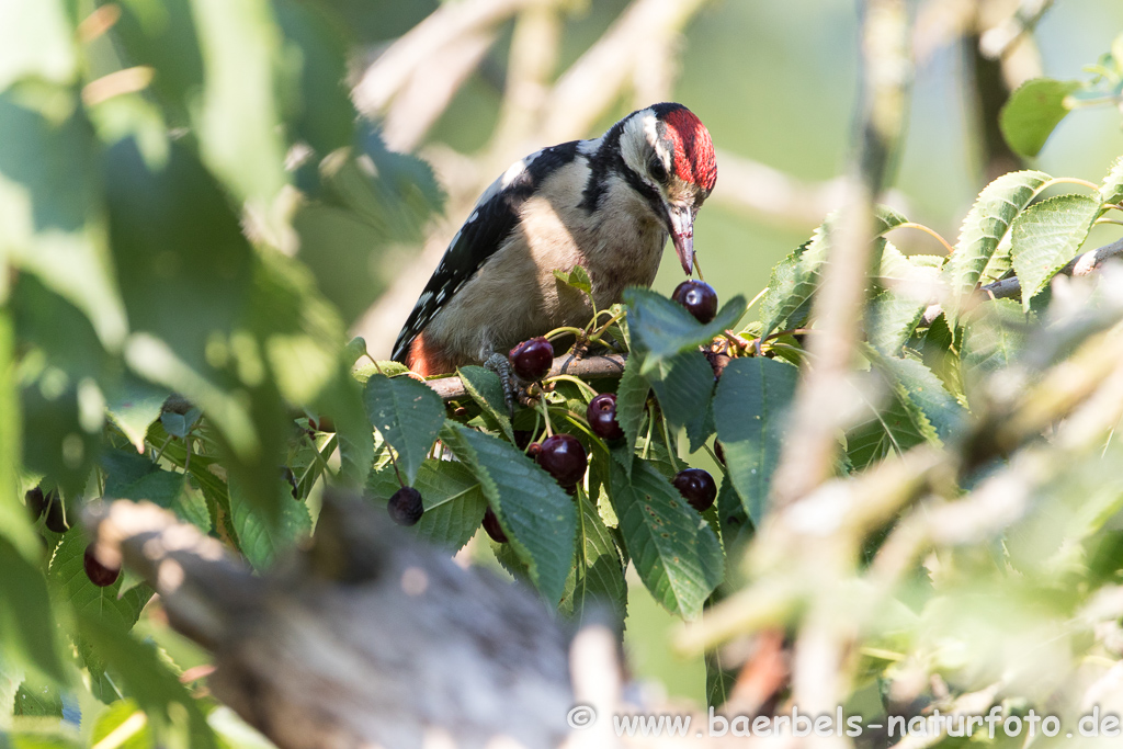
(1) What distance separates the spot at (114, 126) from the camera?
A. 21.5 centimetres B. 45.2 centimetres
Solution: A
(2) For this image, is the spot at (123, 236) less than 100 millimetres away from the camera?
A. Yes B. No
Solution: B
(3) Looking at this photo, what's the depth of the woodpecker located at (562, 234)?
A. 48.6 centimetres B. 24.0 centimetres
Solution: A
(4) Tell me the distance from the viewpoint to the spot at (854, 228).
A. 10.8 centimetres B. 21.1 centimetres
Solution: B
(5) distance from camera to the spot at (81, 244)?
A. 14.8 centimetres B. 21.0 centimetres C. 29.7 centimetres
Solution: B
